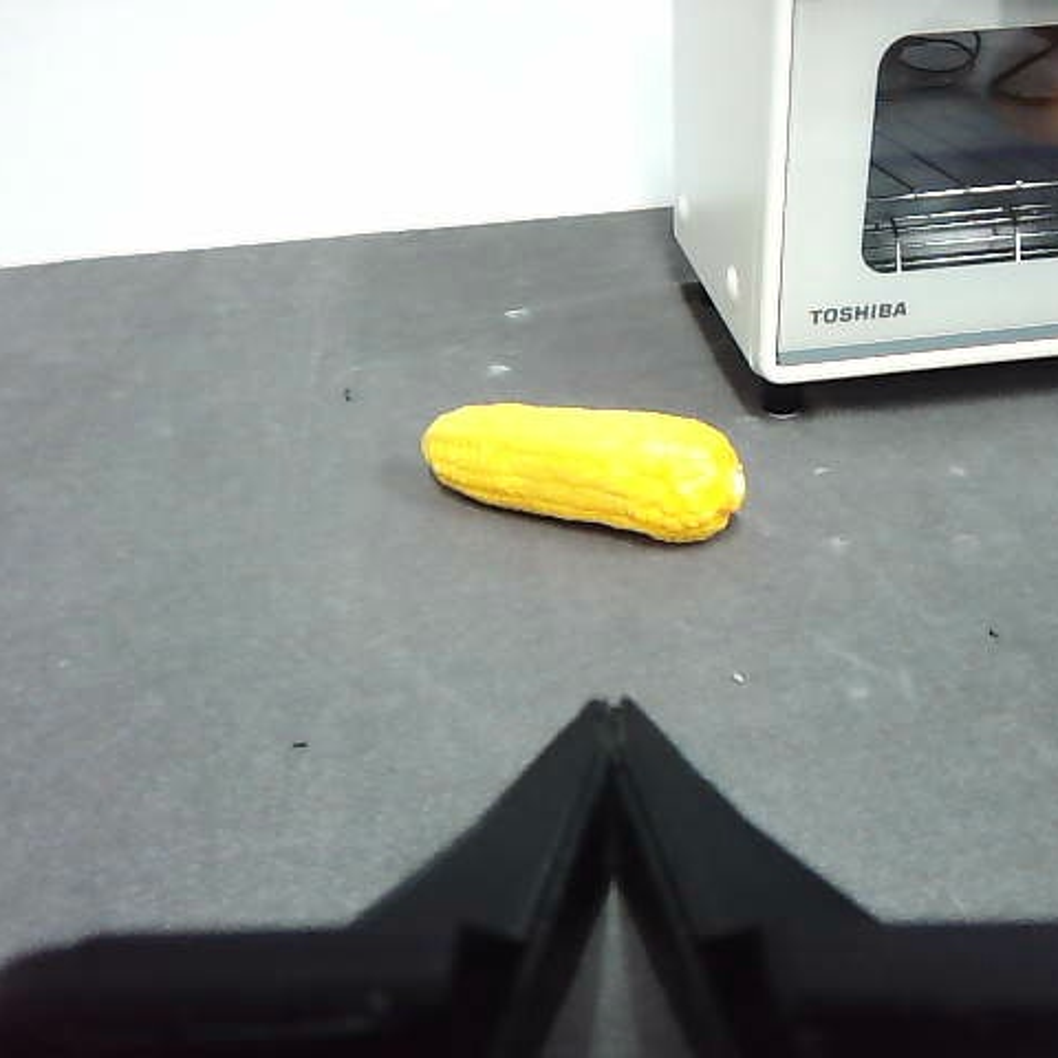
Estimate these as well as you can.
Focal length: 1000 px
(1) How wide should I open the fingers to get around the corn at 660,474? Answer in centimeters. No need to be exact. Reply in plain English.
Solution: The real width of the corn at 660,474 is roughly 4 centimetres.
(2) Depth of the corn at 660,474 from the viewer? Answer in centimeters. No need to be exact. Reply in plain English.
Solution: The range from the camera to the corn at 660,474 is 35 centimetres.
